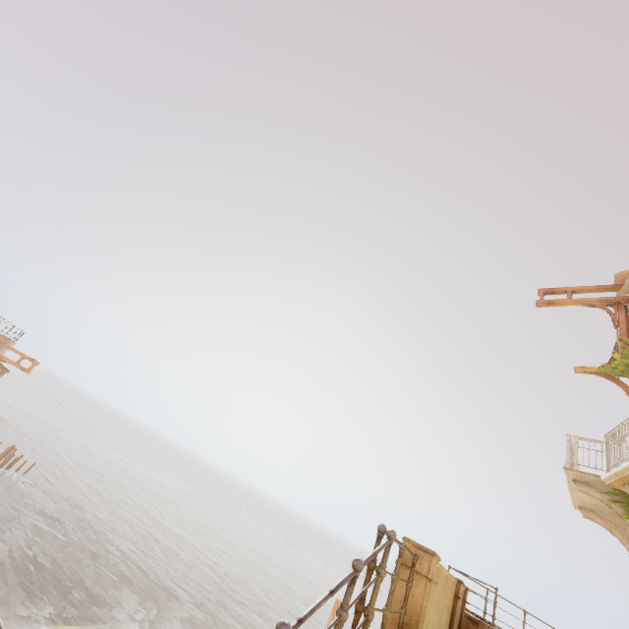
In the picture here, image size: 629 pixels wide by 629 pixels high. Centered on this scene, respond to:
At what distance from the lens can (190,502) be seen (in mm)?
67438

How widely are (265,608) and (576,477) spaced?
1405 inches

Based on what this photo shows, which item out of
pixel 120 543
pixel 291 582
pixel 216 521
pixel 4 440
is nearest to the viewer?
pixel 120 543

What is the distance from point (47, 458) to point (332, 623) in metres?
54.3

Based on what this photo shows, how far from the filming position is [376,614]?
6088cm

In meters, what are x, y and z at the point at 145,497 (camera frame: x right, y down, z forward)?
(-26.60, 28.92, 49.62)

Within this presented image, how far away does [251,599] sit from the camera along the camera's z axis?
105 ft

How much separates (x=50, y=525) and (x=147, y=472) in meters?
60.4

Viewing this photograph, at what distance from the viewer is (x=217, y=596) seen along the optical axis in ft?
92.8

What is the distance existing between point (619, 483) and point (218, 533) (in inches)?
2439

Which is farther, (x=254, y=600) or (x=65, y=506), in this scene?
(x=254, y=600)

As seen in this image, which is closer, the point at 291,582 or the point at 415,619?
the point at 415,619

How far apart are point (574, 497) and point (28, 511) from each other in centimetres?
3479

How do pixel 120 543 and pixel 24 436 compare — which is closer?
pixel 120 543

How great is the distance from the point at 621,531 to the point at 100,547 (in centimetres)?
3271

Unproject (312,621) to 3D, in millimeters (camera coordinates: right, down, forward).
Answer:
(-280, 34943, 35781)

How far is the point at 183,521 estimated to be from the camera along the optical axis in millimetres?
48125

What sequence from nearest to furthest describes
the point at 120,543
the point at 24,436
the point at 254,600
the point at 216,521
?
the point at 120,543
the point at 254,600
the point at 24,436
the point at 216,521

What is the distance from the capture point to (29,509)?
969 inches

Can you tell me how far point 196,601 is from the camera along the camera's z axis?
2492 centimetres

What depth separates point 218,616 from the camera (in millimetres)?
24609

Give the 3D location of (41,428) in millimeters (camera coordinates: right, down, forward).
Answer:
(-49294, 20695, 56844)

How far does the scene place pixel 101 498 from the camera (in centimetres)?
3700
